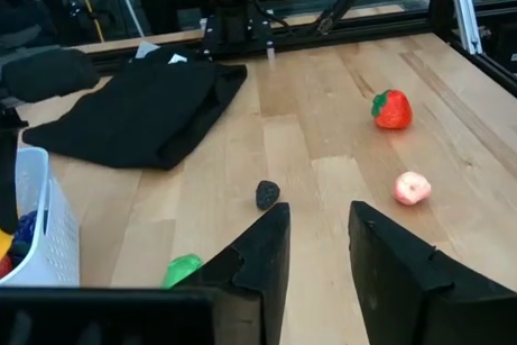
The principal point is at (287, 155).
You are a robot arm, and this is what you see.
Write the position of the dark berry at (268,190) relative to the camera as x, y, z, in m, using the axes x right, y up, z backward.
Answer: (-0.018, -0.033, -0.342)
